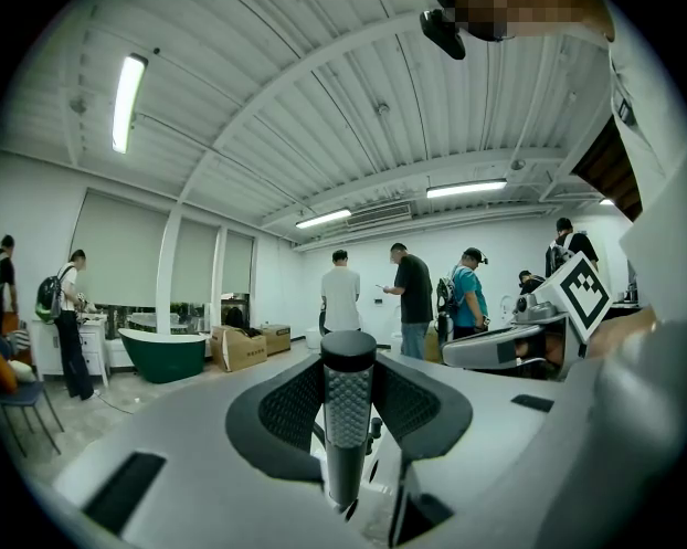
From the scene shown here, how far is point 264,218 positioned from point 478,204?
4.452 m

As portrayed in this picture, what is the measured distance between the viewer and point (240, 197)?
2.446 metres

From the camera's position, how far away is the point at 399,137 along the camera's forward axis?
59.27 inches

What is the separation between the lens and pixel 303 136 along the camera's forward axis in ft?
4.884

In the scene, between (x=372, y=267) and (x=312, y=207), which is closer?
(x=312, y=207)

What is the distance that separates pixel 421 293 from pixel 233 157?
8.785ft

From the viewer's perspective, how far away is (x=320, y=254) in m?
4.352

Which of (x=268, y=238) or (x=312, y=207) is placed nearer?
(x=312, y=207)

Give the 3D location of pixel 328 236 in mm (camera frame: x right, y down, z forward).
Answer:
(-354, -896, 3904)

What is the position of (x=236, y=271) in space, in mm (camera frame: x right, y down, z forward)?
(-2184, -69, 3088)

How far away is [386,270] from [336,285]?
77.63 inches

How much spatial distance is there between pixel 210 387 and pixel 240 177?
284.3 centimetres

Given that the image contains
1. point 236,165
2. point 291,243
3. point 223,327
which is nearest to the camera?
point 236,165

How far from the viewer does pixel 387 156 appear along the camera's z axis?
71.08 inches

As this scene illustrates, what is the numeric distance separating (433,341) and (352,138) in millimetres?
2909

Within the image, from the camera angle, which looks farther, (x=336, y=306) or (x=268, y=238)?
(x=268, y=238)

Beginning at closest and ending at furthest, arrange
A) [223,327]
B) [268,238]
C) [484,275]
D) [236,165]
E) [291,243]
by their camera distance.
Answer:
[236,165], [223,327], [484,275], [268,238], [291,243]

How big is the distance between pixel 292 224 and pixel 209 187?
189.2 centimetres

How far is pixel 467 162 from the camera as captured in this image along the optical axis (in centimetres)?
154.8

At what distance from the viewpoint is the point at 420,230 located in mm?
3207

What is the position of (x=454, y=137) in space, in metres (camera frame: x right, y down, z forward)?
(1.272, -1.573, 1.381)

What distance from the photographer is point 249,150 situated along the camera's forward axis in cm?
156.5

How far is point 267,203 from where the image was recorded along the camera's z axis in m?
2.786
